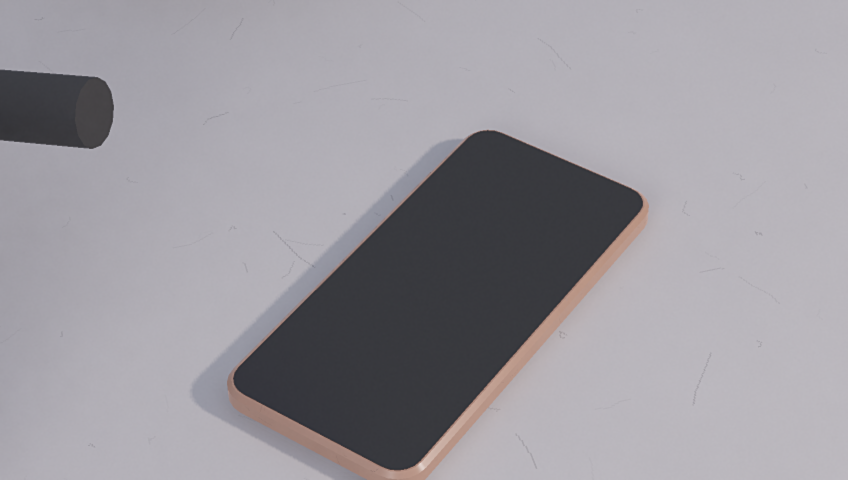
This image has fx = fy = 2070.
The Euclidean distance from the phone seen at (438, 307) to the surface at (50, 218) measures 0.140 metres.
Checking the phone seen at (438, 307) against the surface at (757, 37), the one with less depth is the phone seen at (438, 307).
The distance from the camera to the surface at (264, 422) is 0.623 metres.
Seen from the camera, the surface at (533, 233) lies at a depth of 0.672 metres.
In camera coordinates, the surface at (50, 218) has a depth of 0.693 metres.
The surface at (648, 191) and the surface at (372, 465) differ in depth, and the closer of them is the surface at (372, 465).
